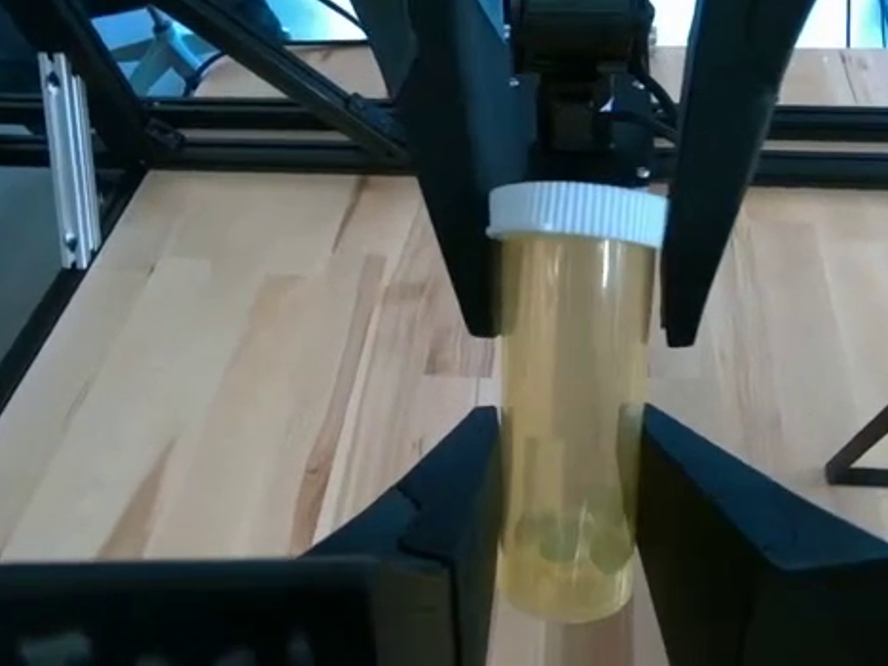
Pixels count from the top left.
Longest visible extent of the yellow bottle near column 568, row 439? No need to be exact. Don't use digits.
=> six centimetres
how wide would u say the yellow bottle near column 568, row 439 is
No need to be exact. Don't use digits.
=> two centimetres
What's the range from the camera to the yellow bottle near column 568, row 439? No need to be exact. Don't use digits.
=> nine centimetres
